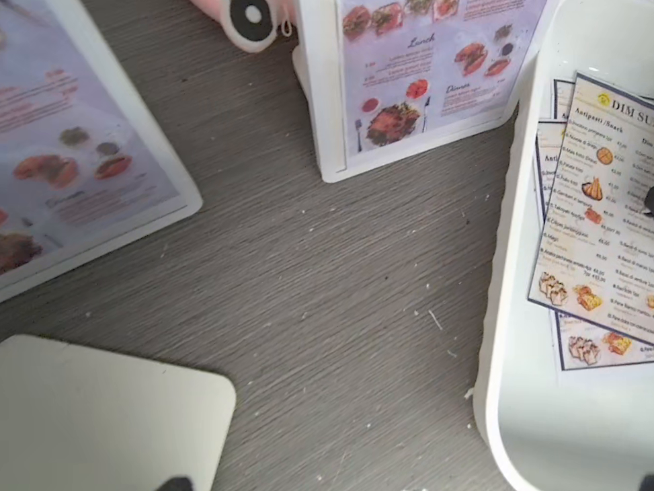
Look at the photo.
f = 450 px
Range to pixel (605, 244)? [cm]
Estimated at 34.7 cm.

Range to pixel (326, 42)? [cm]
Estimated at 24.3 cm.

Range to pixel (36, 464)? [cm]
Estimated at 30.9 cm.

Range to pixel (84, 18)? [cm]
Estimated at 21.0 cm.

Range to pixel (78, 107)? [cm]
Estimated at 24.3 cm.

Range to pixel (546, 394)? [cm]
Estimated at 32.2 cm.

